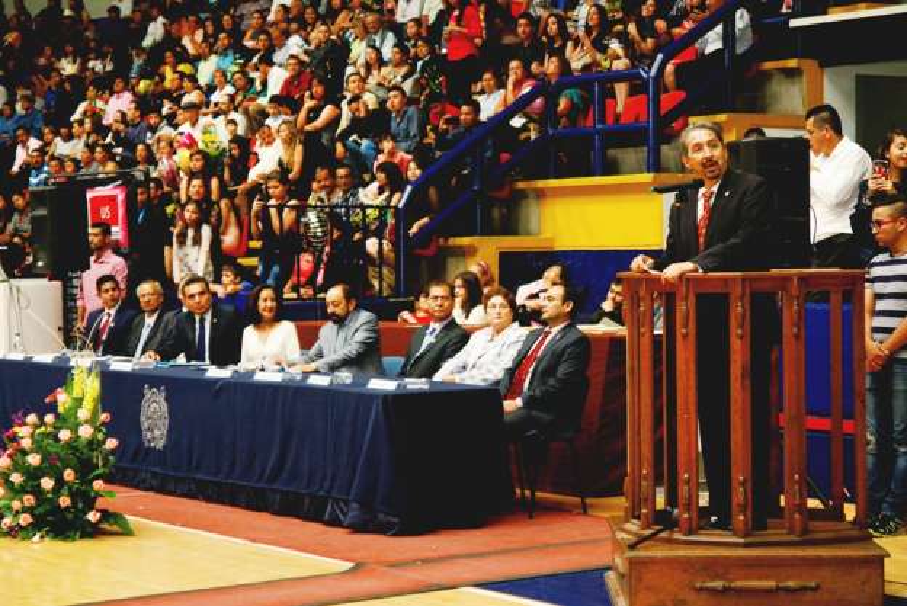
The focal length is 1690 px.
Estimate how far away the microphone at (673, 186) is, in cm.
622.3
